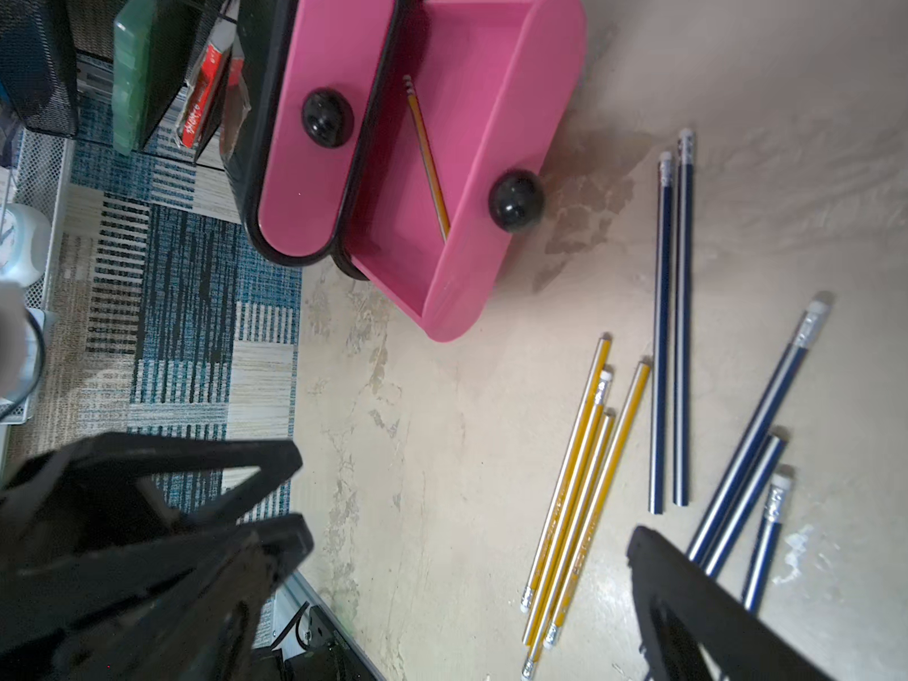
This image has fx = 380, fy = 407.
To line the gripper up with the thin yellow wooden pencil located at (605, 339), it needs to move 4.0 in right.
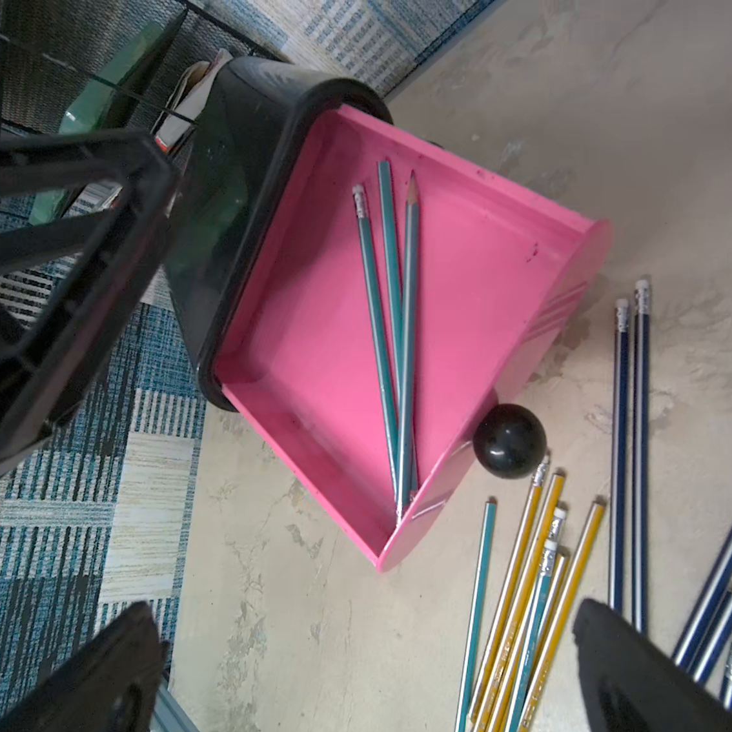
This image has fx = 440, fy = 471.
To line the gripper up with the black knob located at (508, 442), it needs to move 2.3 in right.
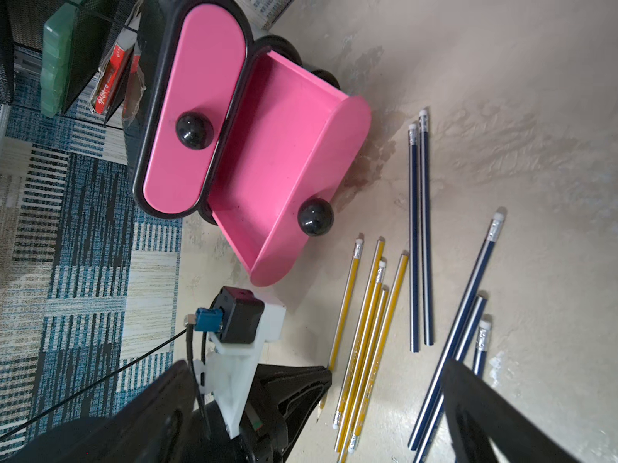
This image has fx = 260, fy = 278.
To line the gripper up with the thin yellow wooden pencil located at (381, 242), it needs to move 2.5 in right.
